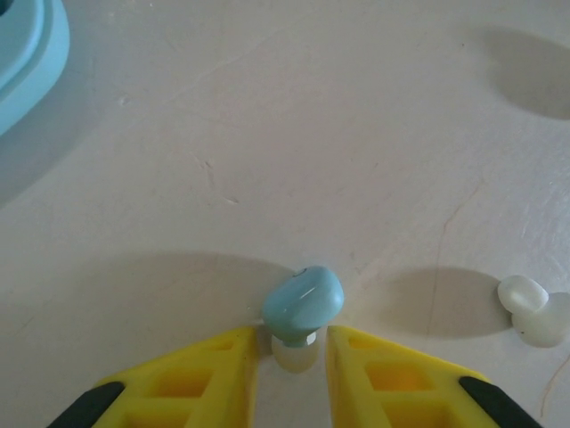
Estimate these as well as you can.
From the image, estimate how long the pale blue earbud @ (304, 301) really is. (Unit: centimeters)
about 2.7 cm
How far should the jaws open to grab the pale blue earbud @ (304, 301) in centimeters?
about 1.6 cm
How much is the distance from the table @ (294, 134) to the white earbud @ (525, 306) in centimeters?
about 8.4 cm
